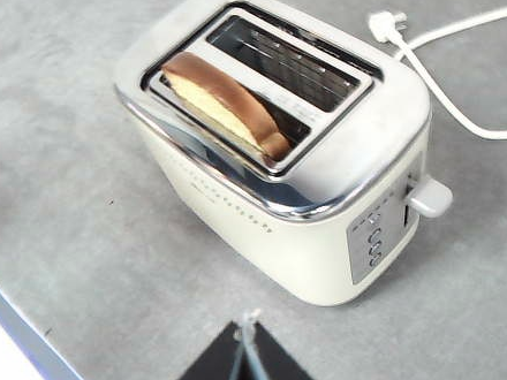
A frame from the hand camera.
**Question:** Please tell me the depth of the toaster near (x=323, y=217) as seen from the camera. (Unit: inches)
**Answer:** 13.3 in

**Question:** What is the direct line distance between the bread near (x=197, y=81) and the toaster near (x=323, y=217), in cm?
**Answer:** 12.3 cm

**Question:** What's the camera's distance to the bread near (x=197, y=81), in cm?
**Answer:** 34.6 cm

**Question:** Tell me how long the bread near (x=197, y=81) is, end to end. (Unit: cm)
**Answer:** 10.4 cm

